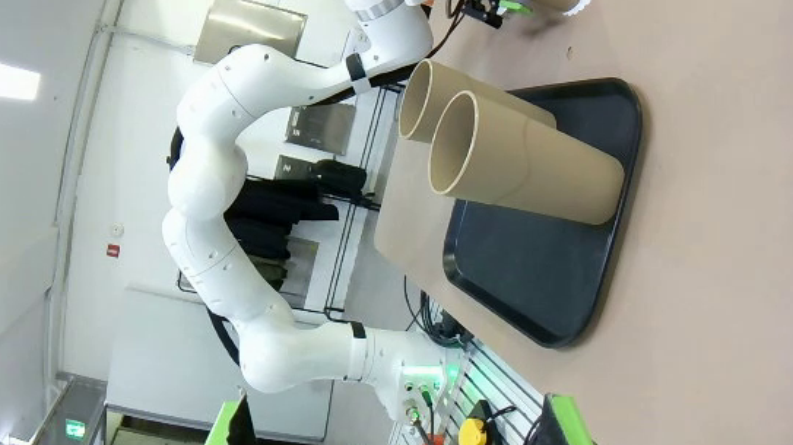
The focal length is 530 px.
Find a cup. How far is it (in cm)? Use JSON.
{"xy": [495, 156], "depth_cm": 38.3}
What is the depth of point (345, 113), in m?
4.221
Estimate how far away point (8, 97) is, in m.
2.572
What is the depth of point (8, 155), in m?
2.753
